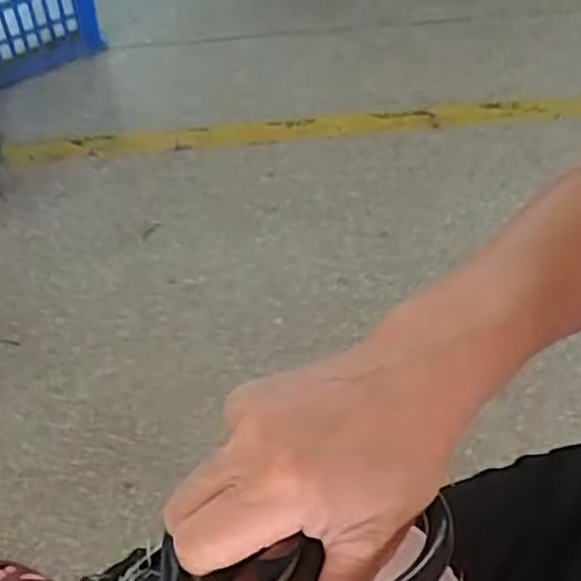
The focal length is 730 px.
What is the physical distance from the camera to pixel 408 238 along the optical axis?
4.152 ft

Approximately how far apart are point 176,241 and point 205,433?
1.130 feet

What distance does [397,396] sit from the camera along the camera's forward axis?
0.887 ft

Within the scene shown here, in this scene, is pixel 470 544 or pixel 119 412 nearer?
pixel 470 544

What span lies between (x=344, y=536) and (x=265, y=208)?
1.034 m

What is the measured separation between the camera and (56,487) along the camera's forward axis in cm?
97.6

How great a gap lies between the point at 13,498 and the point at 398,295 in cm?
66.2

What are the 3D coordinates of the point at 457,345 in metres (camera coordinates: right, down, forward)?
(0.065, 0.022, 0.290)

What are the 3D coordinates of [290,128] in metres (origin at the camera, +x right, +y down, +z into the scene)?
(-0.001, -0.294, 1.380)

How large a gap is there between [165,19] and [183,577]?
1417 mm

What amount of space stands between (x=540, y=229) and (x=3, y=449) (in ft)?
2.901

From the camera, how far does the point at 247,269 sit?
1.191m

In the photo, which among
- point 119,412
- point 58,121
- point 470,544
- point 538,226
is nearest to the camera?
point 538,226

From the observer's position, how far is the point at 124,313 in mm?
1136

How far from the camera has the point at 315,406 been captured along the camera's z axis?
261 millimetres

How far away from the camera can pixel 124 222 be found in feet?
4.059

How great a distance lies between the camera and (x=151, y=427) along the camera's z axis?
1.037 m

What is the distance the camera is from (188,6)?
1.509m

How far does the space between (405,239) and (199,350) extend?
0.406 m

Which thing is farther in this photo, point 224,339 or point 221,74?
point 221,74

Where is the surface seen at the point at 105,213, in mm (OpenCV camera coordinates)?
(-314, -130, 1242)

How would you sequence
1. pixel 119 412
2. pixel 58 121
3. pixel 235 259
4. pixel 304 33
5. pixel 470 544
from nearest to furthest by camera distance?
1. pixel 470 544
2. pixel 119 412
3. pixel 235 259
4. pixel 58 121
5. pixel 304 33
